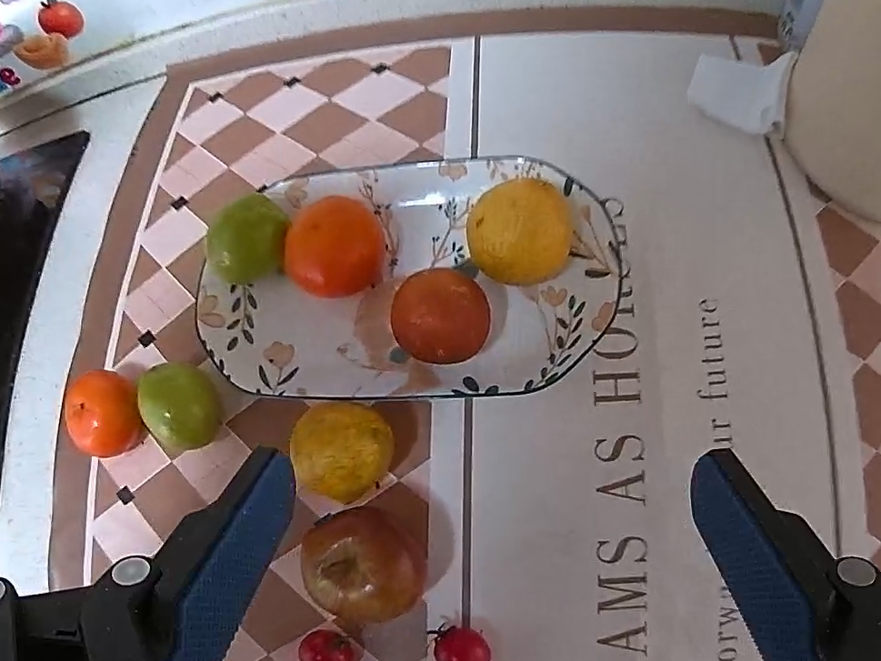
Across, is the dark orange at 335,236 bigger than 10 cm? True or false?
false

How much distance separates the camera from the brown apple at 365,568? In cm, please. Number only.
25.1

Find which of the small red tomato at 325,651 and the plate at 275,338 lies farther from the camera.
plate

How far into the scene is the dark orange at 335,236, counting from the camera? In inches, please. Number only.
12.7

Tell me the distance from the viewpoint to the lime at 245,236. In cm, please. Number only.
32.7

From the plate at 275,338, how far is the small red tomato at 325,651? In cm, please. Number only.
20.1

